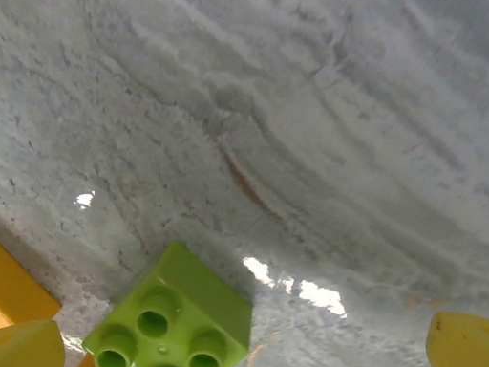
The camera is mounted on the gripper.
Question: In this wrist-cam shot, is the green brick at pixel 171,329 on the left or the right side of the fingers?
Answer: I'm going with left.

